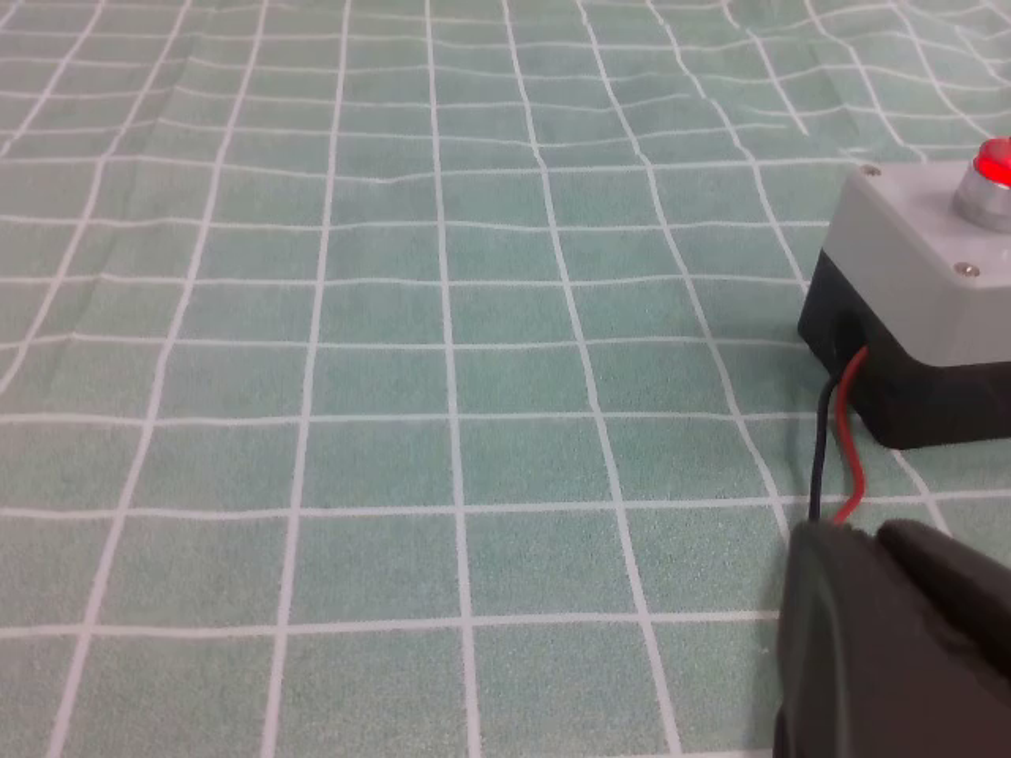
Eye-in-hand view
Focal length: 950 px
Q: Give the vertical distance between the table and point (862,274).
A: ~0.042m.
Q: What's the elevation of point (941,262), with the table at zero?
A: ~0.064m.
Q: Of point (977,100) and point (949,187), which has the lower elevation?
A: Point (977,100).
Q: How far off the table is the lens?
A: ~0.217m.
